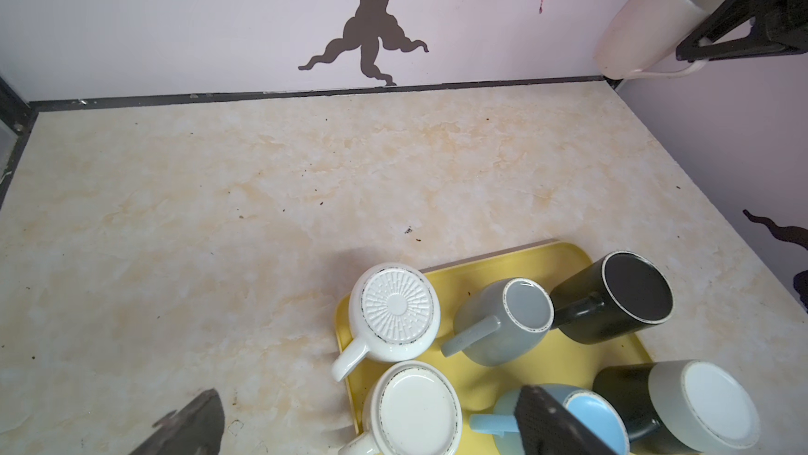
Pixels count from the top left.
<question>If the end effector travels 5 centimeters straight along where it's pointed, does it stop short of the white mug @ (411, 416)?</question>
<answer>Yes</answer>
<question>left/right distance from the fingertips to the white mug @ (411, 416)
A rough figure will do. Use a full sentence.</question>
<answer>With respect to the gripper tips, the lateral displacement of the white mug @ (411, 416) is 4 centimeters to the right.</answer>
